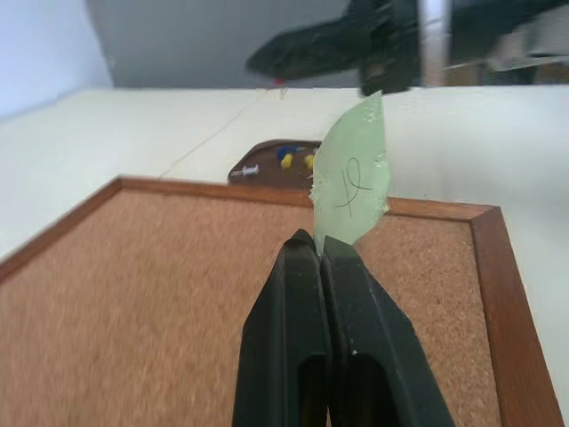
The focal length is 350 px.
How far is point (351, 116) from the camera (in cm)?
11.5
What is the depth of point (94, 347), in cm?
16.1
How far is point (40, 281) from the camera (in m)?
0.204
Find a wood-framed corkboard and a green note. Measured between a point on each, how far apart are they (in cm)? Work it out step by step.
Wood-framed corkboard: pixel (111, 269), depth ≈ 20.7 cm
Green note: pixel (352, 175), depth ≈ 11.1 cm
Difference across the image ≈ 13.2 cm
Depth difference = 20.7 − 11.1 = 9.6 cm
Straight-line distance = √(difference across the image² + depth difference²) = √(13.2² + 9.6²) = 16.3 cm
